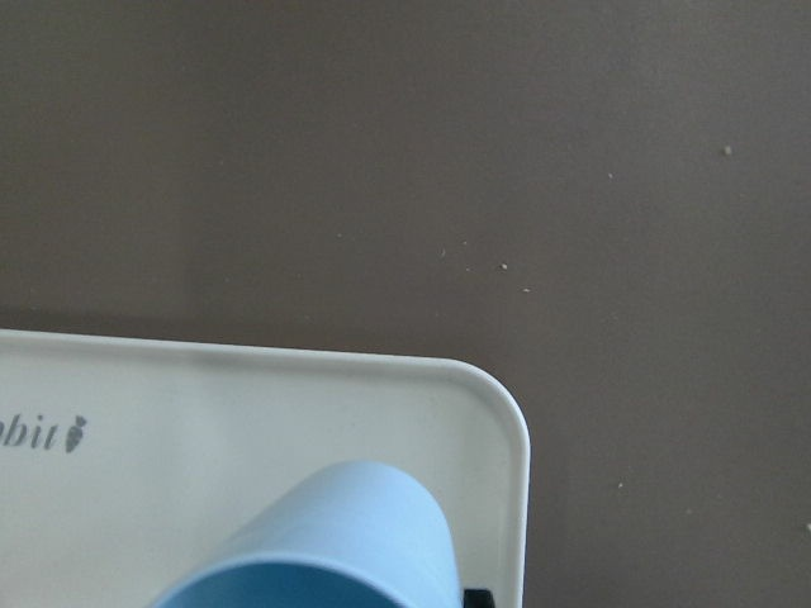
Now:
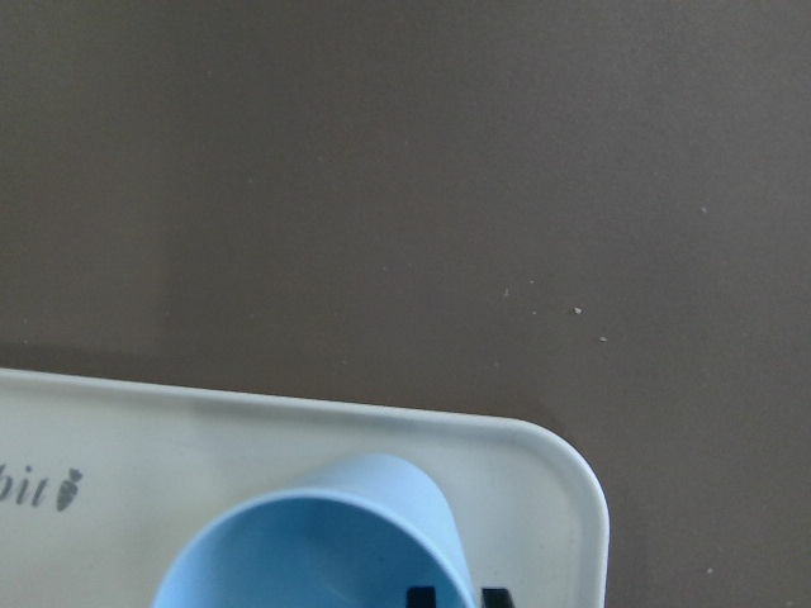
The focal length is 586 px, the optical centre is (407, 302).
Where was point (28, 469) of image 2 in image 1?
[40, 417]
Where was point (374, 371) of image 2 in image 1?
[333, 324]
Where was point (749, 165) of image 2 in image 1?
[649, 136]
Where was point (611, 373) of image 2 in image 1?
[534, 319]
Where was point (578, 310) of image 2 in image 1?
[504, 266]
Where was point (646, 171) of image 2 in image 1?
[561, 144]
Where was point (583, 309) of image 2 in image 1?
[508, 265]
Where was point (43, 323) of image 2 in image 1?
[49, 292]
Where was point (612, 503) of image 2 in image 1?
[536, 430]
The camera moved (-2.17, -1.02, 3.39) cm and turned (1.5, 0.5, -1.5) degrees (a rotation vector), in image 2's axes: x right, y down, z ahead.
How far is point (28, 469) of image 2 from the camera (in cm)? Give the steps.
Same point in image 1: (40, 417)
Lens distortion: small
Without the rotation = (40, 417) rotated by (-1.5, -0.5, 1.5) degrees = (28, 424)
Parallax in y = 424 - 469 = -45 px
Pixels from centre = 424 - 302 = 122 px
Depth = (focal length * move down - pixels from centre * move ahead) / parallax = (586 * (-1.02) - 122 * 3.39) / (-45) = (-597.72 - 413.58) / (-45) = -1011.3 / (-45) = 22.5 cm
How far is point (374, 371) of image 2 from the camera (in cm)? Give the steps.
Same point in image 1: (333, 324)
Lens distortion: small
Without the rotation = (333, 324) rotated by (-1.5, -0.5, 1.5) degrees = (327, 337)
Parallax in x = 327 - 374 = -47 px
Pixels from centre = 327 - 407 = -80 px
Depth = (focal length * move right - pixels from centre * move ahead) / parallax = (586 * (-2.17) - (-80) * 3.39) / (-47) = (-1271.62 - (-271.2)) / (-47) = -1000.42 / (-47) = 21.3 cm
